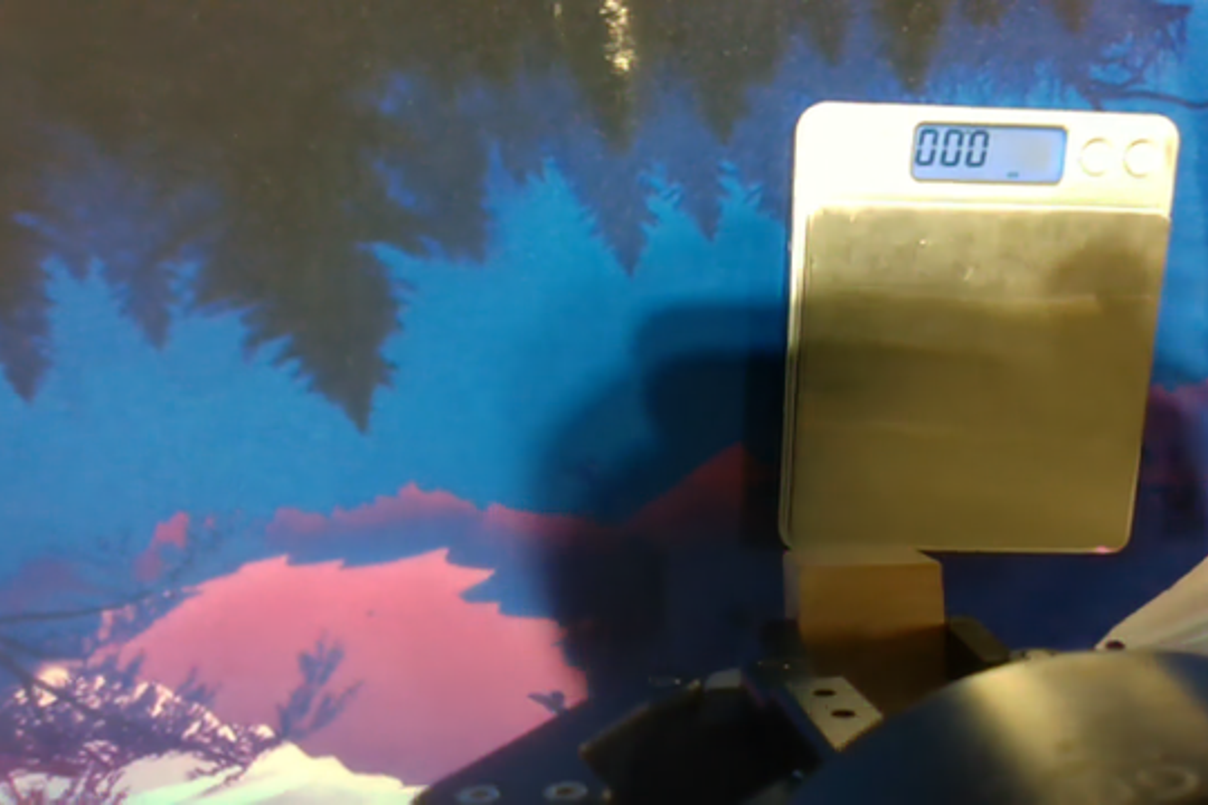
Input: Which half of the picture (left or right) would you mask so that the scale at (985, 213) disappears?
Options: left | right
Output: right
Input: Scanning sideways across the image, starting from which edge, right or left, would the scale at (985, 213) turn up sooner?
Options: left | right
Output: right
